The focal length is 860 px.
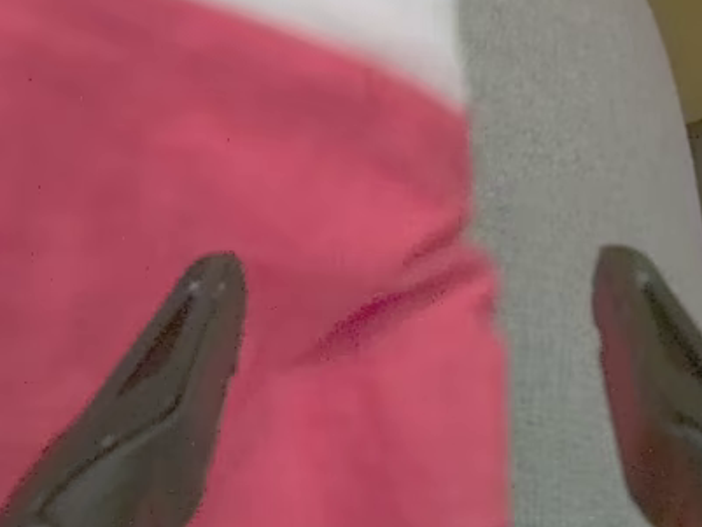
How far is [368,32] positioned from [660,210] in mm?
132

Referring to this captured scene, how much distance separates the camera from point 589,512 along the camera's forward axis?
0.737 feet

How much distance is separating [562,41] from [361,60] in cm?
10.7

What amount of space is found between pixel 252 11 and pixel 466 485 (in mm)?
122

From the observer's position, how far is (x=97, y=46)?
0.620 ft

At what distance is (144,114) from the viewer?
19.0 centimetres

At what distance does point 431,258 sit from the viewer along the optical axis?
8.10 inches

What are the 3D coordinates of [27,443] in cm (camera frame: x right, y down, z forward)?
(-5.7, 3.2, 15.9)

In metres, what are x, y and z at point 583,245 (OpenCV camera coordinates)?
(0.072, -0.005, 0.263)

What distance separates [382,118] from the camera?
8.44 inches

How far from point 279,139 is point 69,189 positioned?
4.9 centimetres

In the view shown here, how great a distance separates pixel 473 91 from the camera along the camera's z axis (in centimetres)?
25.5

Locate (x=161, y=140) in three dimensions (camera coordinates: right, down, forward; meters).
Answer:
(-0.041, -0.027, 0.191)

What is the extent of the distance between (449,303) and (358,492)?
0.049 m

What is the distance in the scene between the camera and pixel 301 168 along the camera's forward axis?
20.2 centimetres

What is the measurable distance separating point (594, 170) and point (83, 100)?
166 mm

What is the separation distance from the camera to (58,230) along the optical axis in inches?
6.87

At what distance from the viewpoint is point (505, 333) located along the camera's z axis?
0.768 feet
